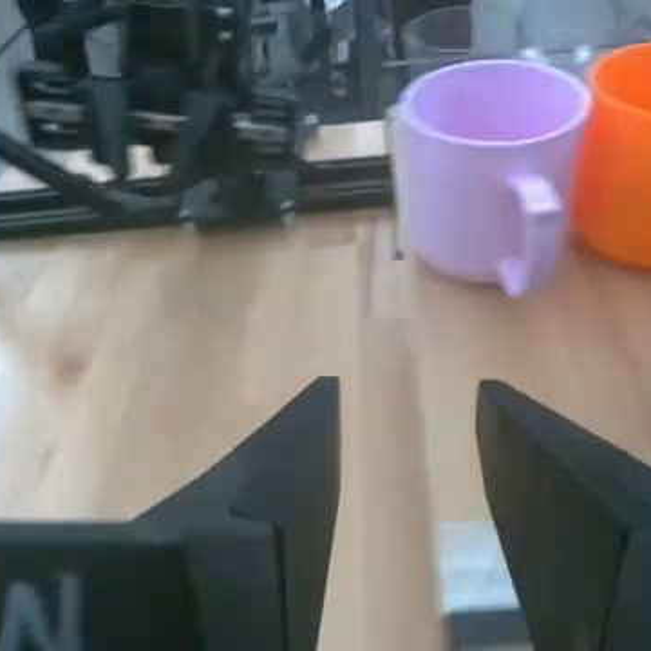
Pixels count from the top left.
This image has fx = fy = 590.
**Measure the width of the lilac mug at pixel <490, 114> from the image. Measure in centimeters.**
8.8

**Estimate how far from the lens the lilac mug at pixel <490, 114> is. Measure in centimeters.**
30.9

